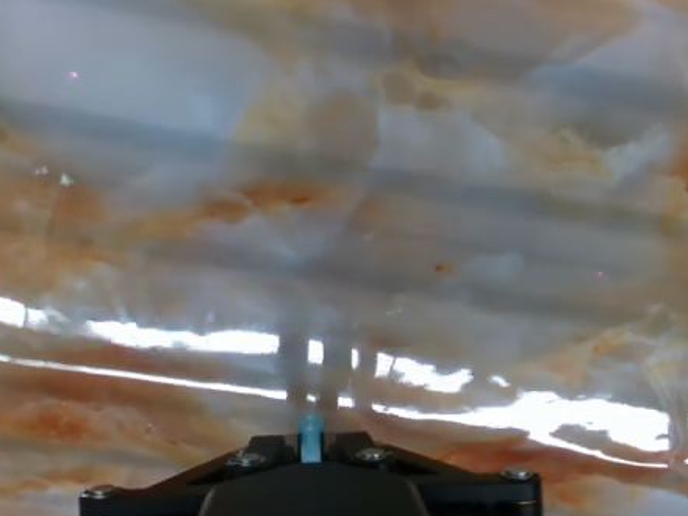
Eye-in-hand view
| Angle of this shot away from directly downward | 40 deg |
